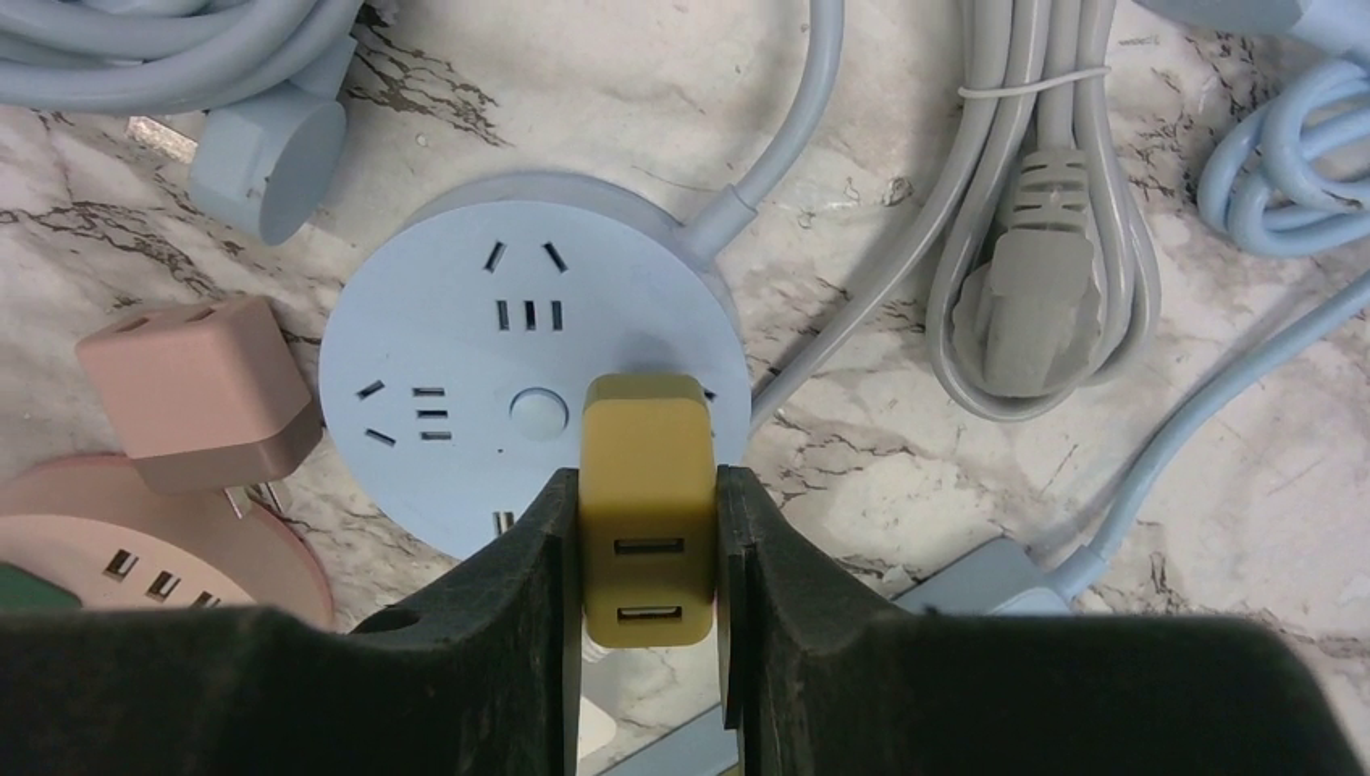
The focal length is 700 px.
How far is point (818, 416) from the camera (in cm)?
21.4
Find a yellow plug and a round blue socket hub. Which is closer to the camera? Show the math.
Yellow plug: at (648, 434), depth ~ 13.9 cm
Round blue socket hub: at (435, 364), depth ~ 16.4 cm
Depths: 13.9 < 16.4
Closer to the camera: yellow plug
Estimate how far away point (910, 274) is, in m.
0.193
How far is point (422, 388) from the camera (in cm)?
16.8
